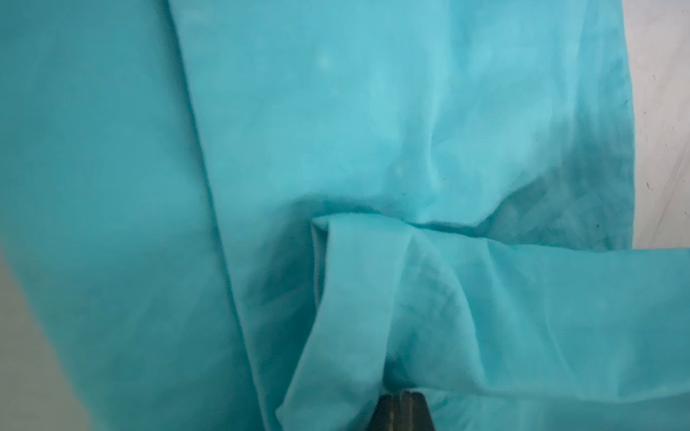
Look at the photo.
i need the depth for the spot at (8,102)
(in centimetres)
It's roughly 7.8 cm from the lens.
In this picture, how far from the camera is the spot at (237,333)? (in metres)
About 0.094 m from the camera.
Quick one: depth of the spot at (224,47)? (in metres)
Its depth is about 0.084 m.
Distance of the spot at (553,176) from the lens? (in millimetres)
I'd estimate 139 mm.
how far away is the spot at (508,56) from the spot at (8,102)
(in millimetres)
Straight line: 143 mm.
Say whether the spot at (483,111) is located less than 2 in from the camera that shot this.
No
